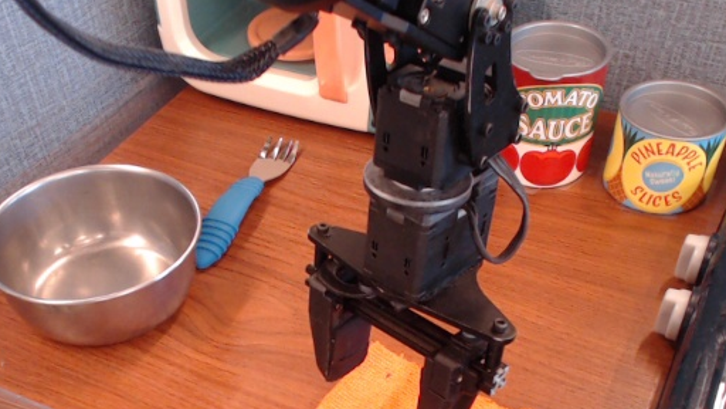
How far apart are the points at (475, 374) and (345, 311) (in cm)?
7.2
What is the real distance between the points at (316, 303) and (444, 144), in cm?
10.2
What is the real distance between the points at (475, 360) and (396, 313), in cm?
4.4
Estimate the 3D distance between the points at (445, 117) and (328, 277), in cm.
10.0
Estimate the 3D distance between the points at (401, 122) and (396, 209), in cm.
3.2
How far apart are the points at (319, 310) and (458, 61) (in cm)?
11.6
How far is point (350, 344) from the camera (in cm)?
38.0
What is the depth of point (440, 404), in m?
0.327
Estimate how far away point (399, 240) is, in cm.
31.3
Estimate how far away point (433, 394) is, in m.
0.328
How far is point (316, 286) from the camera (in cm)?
35.6
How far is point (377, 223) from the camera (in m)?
0.318
